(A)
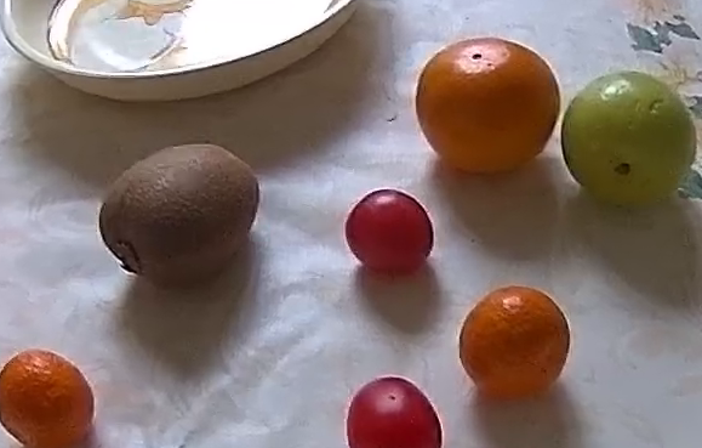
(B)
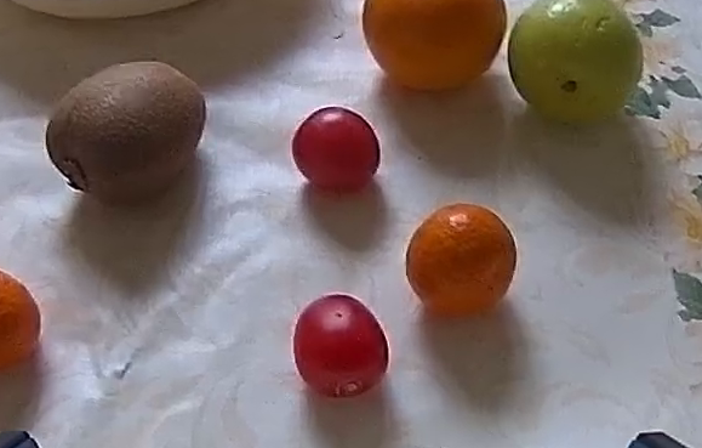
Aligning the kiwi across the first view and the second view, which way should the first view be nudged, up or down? Up
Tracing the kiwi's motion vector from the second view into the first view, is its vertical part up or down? Down
